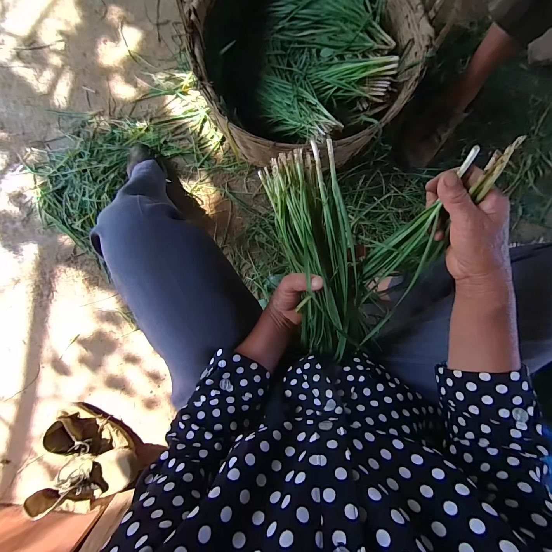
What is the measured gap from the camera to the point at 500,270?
283 millimetres

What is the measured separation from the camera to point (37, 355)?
794 mm

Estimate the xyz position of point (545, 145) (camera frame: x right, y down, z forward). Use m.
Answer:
(0.738, -0.358, 0.784)

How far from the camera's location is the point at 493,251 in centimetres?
27.8

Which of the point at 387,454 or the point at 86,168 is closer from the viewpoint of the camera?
the point at 387,454

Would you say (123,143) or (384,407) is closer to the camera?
(384,407)

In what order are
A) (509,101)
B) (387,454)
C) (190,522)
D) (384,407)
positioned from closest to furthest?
(190,522)
(387,454)
(384,407)
(509,101)

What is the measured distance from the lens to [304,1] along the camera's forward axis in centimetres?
62.7

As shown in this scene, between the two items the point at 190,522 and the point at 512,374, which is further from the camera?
the point at 512,374

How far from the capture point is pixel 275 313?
17.01 inches

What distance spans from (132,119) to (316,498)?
931 millimetres

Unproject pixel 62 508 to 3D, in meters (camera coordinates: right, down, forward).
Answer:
(-0.564, 0.614, 0.754)

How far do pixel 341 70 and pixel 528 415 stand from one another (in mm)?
658

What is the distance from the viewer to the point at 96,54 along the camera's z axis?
78.8cm

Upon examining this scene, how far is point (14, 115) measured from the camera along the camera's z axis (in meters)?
0.790

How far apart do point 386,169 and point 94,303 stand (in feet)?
2.919

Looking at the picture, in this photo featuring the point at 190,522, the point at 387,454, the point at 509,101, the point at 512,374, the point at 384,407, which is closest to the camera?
the point at 190,522

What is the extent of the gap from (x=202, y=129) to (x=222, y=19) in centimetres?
24.3

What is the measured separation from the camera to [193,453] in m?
0.316

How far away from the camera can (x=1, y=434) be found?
805 mm

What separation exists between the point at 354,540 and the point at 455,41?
1.081 m

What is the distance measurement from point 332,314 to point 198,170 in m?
0.610

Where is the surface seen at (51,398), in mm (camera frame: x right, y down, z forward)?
(-633, 346, 804)
